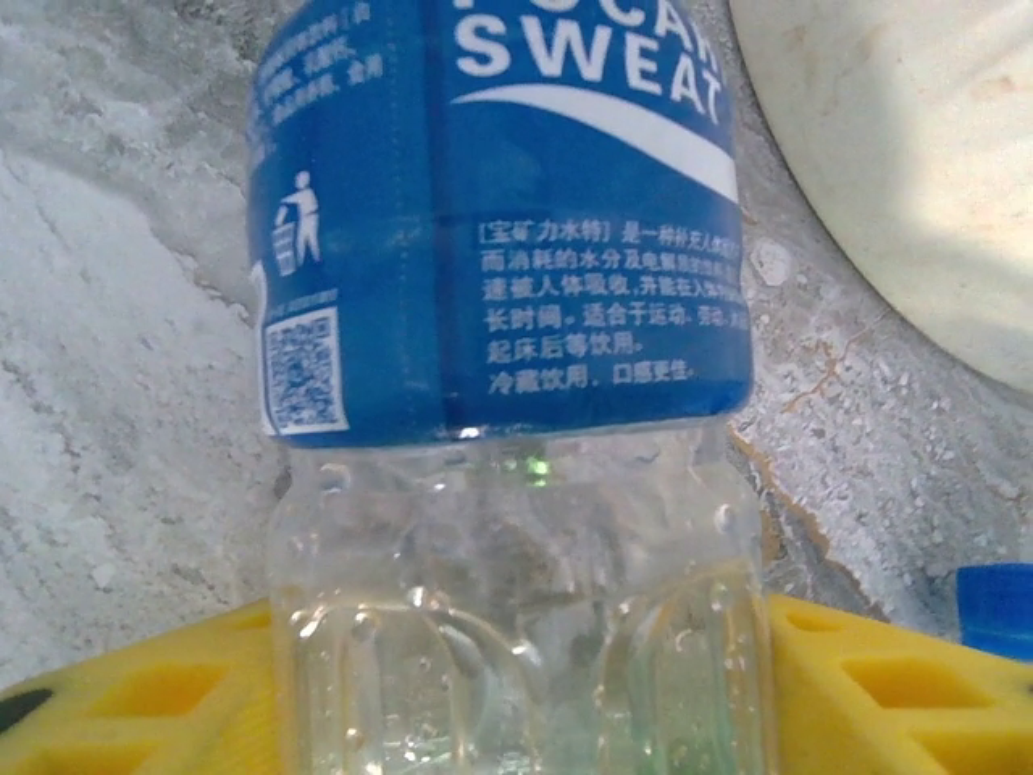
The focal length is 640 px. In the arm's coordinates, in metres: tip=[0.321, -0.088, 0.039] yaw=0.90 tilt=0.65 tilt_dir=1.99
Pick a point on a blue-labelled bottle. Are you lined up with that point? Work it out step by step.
Blue-labelled bottle: at (501, 242)
Spot straight below the gripper: (533, 626)
Gap right in the picture ≈ -0.015 m
Gap up in the picture ≈ 0.045 m
Picture right, in the arm's axes = (cos(yaw), sin(yaw)) = (cos(0.90), sin(0.90)) = (0.622, 0.783)
Picture up, in the arm's axes = (-sin(yaw), cos(yaw)) = (-0.783, 0.622)
Move = gap right × picture right + gap up × picture up = -0.015 × (0.622, 0.783) + 0.045 × (-0.783, 0.622) = (-0.045, 0.016) m
New position = tip + move = (0.321, -0.088) + (-0.045, 0.016) = (0.276, -0.072) m
Length of the move = √((-0.045)² + 0.016²) = 0.048 m
Lined up (within 0.02 m)? 0.048 ≥ 0.02, so no
